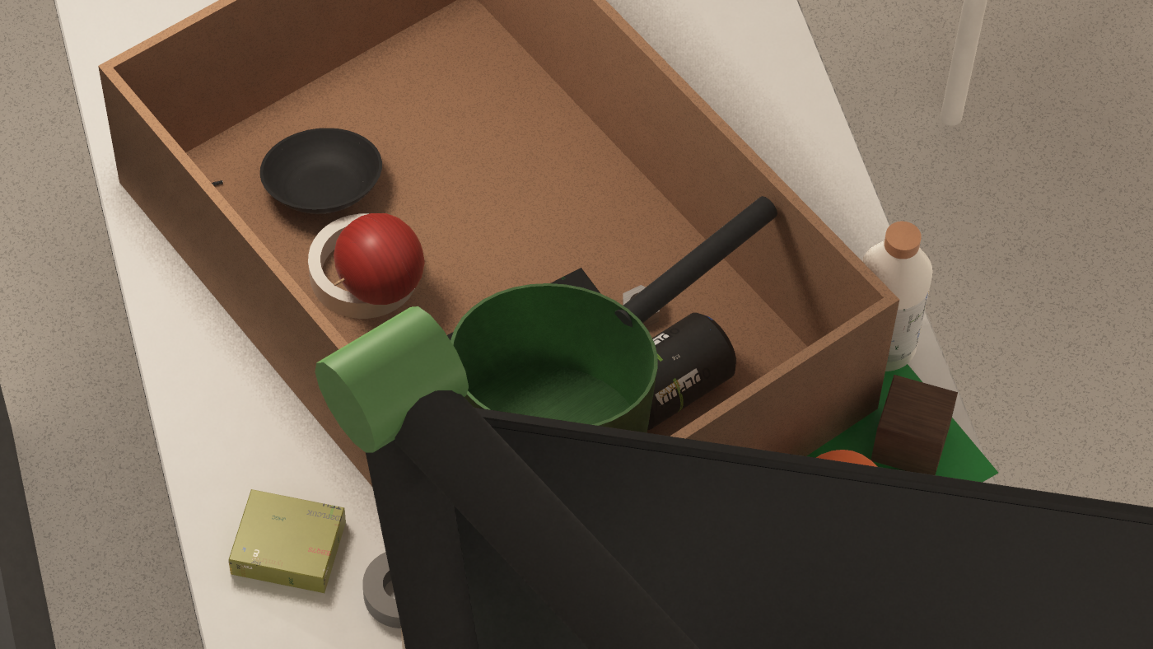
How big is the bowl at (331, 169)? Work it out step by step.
Actual span ≈ 11.0 cm
Edge pixels: (260, 178), (381, 163)
Apparent span = √((381 − 260)² + (178 − 163)²) = 122 px
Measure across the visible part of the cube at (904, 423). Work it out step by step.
Actual span ≈ 5.8 cm
Edge pixels: (880, 417), (946, 435)
Apparent span = √((946 − 880)² + (435 − 417)²) = 68 px
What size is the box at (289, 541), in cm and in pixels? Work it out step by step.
Actual span ≈ 8.4 cm
Edge pixels: (238, 531), (336, 550)
Apparent span = √((336 − 238)² + (550 − 531)²) = 100 px
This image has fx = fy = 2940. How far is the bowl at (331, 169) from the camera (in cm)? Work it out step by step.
Depth = focal length × actual span ÷ apparent span = 2940 × 11.0 ÷ 122 = 265.1 cm
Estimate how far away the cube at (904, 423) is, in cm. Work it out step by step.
Depth = focal length × actual span ÷ apparent span = 2940 × 5.8 ÷ 68 = 250.8 cm
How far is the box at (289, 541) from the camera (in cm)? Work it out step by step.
Depth = focal length × actual span ÷ apparent span = 2940 × 8.4 ÷ 100 = 247.0 cm
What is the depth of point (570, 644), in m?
2.214
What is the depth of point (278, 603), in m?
2.449
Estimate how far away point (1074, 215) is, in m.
3.724
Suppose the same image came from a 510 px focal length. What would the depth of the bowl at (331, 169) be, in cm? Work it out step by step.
Depth = focal length × actual span ÷ apparent span = 510 × 11.0 ÷ 122 = 46.0 cm
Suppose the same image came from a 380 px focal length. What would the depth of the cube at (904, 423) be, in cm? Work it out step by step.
Depth = focal length × actual span ÷ apparent span = 380 × 5.8 ÷ 68 = 32.4 cm
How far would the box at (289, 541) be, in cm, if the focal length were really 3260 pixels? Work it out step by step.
Depth = focal length × actual span ÷ apparent span = 3260 × 8.4 ÷ 100 = 273.8 cm
